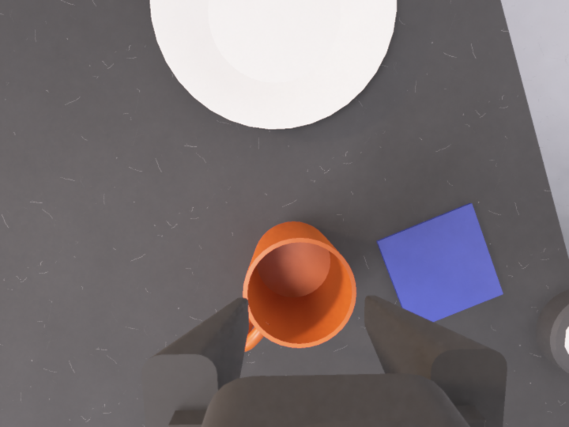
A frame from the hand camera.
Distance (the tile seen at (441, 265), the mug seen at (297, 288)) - 149 mm
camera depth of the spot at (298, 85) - 280 mm
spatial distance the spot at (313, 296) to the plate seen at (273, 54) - 235 mm
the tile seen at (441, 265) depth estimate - 303 mm
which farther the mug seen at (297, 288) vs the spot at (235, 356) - the mug seen at (297, 288)
